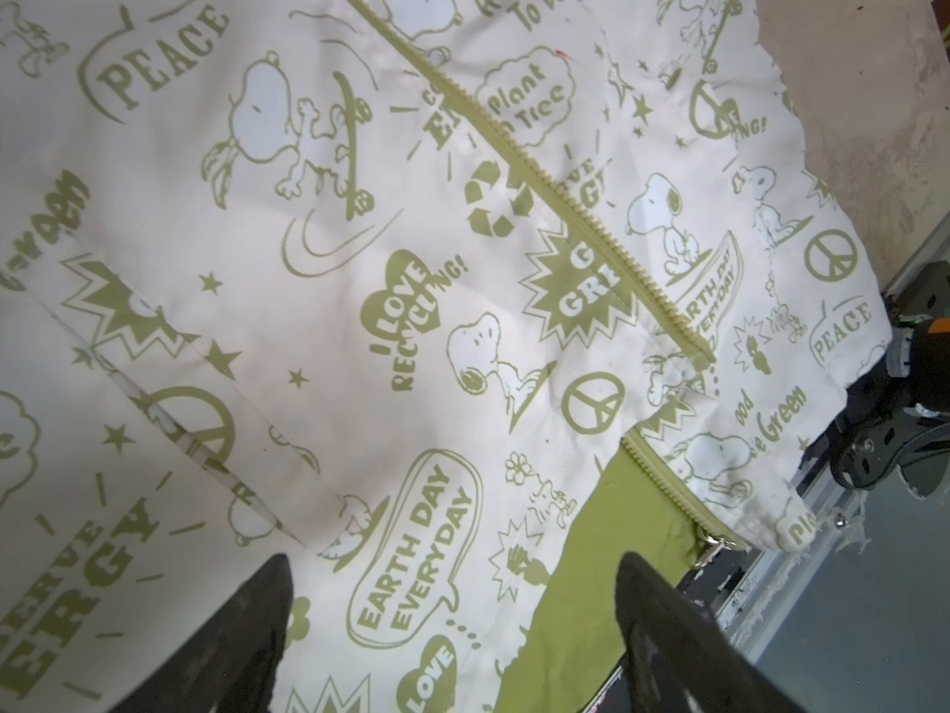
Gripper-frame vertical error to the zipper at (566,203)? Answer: 0.064 meters up.
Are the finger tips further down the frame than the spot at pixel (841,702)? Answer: No.
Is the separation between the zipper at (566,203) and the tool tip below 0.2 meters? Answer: Yes.
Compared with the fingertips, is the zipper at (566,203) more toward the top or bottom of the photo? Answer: Top.
